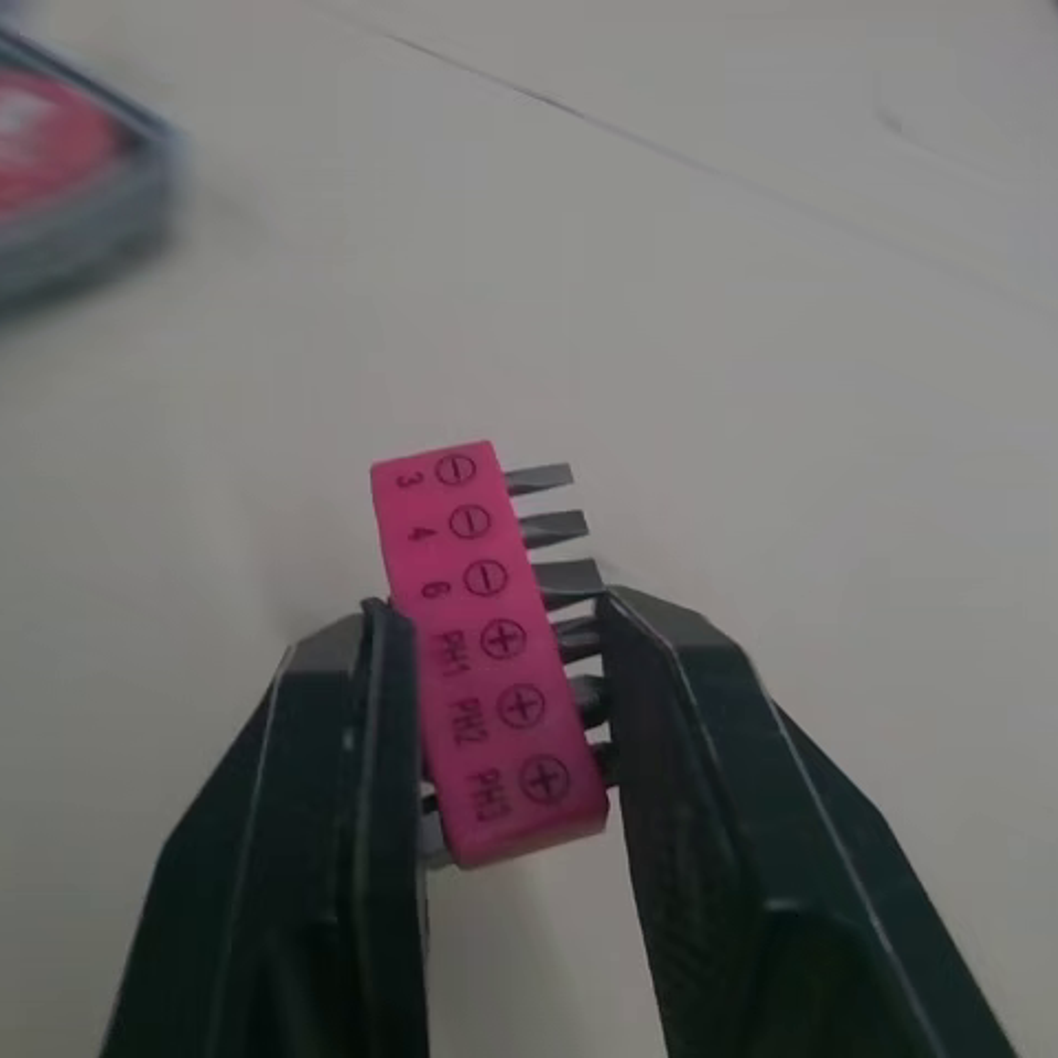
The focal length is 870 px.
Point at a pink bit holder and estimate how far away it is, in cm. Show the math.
Pixel: (477, 662)
Endpoints: (432, 451), (534, 850)
Size in the image = √((534 − 432)² + (850 − 451)²) = 412 px
Actual size ≈ 4.7 cm
Distance = focal length × actual size / size in the image = 870 × 4.7 / 412 = 9.9 cm
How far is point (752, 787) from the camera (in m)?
0.062
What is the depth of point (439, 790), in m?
0.086
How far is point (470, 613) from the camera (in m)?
0.096
